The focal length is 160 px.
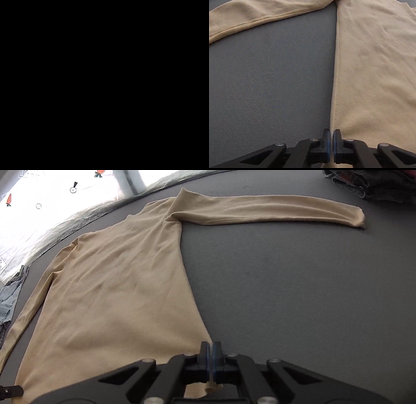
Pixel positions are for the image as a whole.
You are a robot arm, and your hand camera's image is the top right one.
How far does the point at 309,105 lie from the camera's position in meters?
0.200

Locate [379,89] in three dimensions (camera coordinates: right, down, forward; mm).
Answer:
(96, 7, 211)

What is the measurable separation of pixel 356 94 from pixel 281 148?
0.450ft

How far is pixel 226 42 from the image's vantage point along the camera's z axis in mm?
223

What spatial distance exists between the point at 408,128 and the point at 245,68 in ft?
0.801

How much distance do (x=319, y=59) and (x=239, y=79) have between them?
0.121 metres

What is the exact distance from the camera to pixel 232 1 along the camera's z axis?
9.94 inches

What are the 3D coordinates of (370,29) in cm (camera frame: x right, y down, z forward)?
(11.0, -10.8, 28.0)

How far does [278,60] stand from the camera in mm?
223

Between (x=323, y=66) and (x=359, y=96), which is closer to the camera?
(x=359, y=96)

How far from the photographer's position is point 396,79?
23.0 centimetres

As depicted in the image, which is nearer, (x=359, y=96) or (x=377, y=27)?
(x=359, y=96)

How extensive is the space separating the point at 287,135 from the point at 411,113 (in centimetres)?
17.8

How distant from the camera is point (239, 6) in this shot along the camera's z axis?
250 millimetres

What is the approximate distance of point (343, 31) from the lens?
0.857 ft

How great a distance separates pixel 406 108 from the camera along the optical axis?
0.663 feet

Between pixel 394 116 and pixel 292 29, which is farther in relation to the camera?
pixel 292 29
